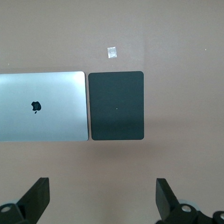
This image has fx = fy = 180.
I want to know how far the small tape scrap located at x=111, y=52 is from the camera. 52.0 centimetres
What's the depth to the surface at x=73, y=196? 60.7 centimetres
Estimate the distance from the camera to the surface at x=166, y=93. 53.0 centimetres
Let me check the distance from the surface at x=136, y=146 to the small tape scrap located at x=111, y=52. 29.0 centimetres
Compute the norm of the vector from the surface at x=103, y=162 to the surface at x=166, y=93. 29.0 centimetres
Let me know whether the surface at x=103, y=162 is farther from the camera than 20 centimetres. Answer yes or no. Yes
